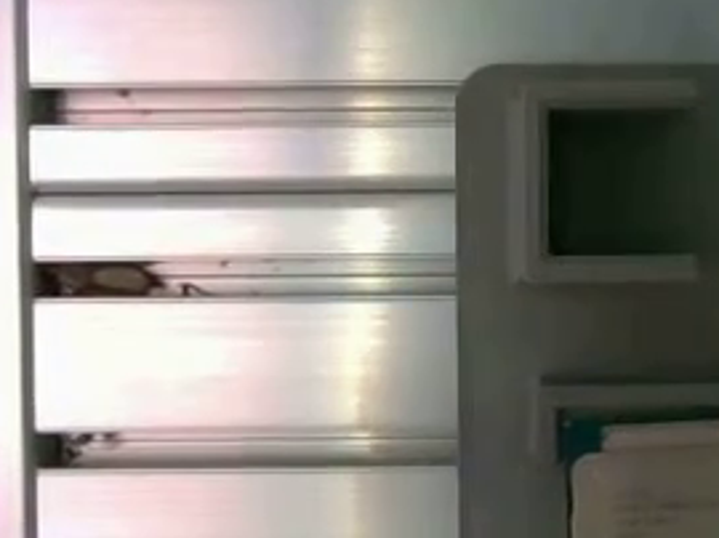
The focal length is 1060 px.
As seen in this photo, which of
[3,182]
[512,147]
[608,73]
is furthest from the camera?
[3,182]

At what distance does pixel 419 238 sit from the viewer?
0.802ft

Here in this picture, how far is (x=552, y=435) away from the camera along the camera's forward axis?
0.224 m

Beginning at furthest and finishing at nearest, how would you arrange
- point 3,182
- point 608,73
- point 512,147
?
point 3,182, point 608,73, point 512,147

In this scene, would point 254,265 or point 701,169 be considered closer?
point 701,169

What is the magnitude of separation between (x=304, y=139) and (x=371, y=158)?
0.016m

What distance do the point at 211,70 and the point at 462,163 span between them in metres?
0.062

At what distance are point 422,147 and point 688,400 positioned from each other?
3.26 inches

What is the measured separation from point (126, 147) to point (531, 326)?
0.102 metres

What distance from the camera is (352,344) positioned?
0.248 m

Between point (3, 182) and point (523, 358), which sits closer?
point (523, 358)

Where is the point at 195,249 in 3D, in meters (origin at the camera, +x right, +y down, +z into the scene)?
(-0.037, -0.005, 0.253)

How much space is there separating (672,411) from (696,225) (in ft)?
0.138

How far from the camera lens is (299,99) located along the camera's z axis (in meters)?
0.248

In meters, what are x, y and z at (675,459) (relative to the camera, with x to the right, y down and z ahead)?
(0.067, 0.041, 0.217)

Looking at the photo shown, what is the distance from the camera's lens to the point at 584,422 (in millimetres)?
222

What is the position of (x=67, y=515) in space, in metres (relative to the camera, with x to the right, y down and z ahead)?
(-0.066, 0.057, 0.259)

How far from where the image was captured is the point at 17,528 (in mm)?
261

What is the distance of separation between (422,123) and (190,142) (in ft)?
0.175

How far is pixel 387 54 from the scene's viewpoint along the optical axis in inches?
9.55

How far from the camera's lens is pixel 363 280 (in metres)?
0.248

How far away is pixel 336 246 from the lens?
0.812 feet

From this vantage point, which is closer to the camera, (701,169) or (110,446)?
(701,169)
